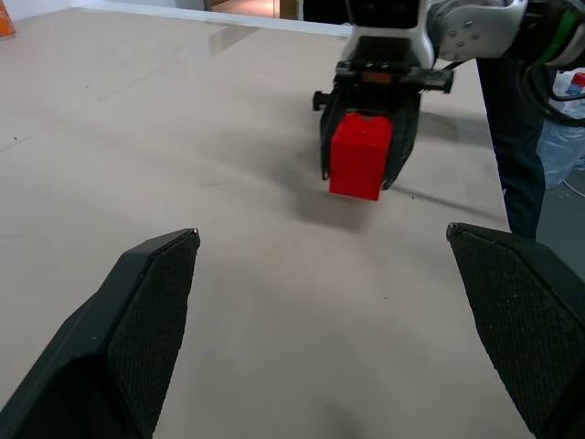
what is distance of the spot at (271,233) to the camera
(Unit: m) 0.229
What's the distance from my viewpoint to the spot at (353,90) in m? 0.229
I need the depth offset of the spot at (388,230) relative to the spot at (177,282), please. (Unit: m) 0.146
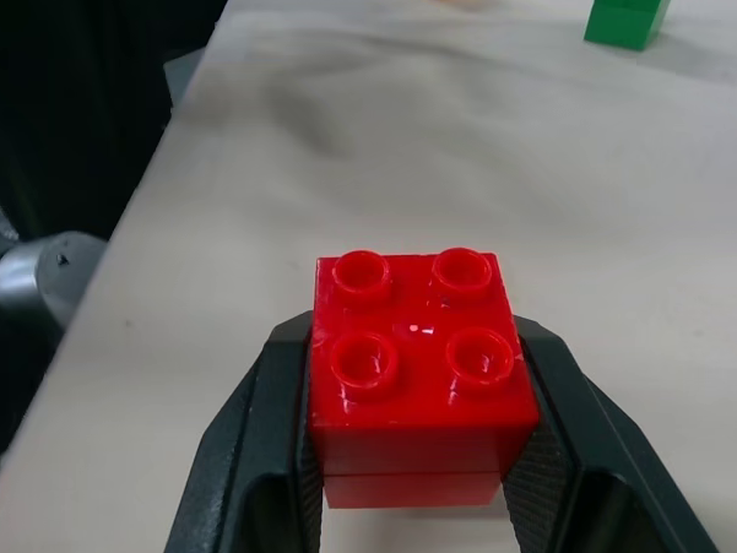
what is distance of the spot at (568,524) to the camera
(Unit: m) 0.062
What's the distance from my viewpoint to the spot at (372,305) in m? 0.076
I need the depth offset of the spot at (47,312) relative to the spot at (388,58), please. (Unit: m) 0.068
